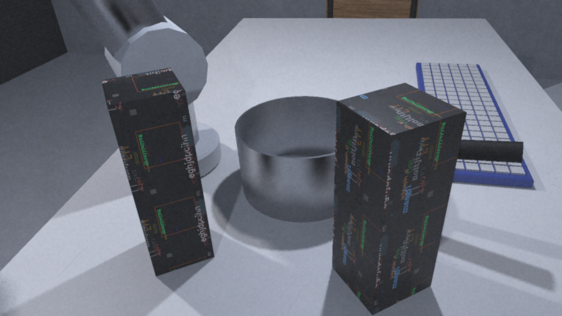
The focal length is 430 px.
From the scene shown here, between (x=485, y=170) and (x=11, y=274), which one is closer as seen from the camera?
(x=11, y=274)

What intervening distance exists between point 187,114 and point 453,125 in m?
0.226

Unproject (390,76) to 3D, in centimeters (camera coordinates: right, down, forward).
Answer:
(23.4, -17.3, 91.5)

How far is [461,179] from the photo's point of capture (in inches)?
22.92

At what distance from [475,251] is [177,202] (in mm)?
328

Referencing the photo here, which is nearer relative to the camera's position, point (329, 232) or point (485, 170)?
point (329, 232)

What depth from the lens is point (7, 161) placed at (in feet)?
7.767

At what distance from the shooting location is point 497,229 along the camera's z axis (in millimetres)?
506

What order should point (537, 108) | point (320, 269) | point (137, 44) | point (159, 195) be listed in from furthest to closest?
1. point (537, 108)
2. point (137, 44)
3. point (320, 269)
4. point (159, 195)

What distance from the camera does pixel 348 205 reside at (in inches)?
15.47

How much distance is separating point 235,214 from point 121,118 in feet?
0.739

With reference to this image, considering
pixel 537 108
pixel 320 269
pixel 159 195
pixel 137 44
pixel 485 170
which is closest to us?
pixel 159 195

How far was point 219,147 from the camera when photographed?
653mm

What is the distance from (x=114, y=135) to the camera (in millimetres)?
2574

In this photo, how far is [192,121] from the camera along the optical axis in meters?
0.617

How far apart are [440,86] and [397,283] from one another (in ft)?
1.719

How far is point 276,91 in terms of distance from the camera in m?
0.874

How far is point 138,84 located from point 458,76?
0.676 meters

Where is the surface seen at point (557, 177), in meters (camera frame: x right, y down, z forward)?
(0.378, 0.027, 0.586)

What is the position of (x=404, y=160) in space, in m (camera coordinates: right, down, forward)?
(0.094, 0.002, 0.326)

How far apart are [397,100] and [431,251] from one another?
0.153 m

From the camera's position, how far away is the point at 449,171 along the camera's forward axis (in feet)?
1.179

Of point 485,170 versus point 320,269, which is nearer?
point 320,269
